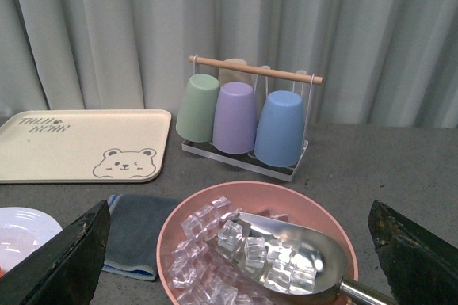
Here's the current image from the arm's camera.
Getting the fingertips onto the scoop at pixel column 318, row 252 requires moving 0.103 m right, 0.186 m down and 0.138 m forward.
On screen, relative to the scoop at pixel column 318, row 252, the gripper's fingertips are higher.
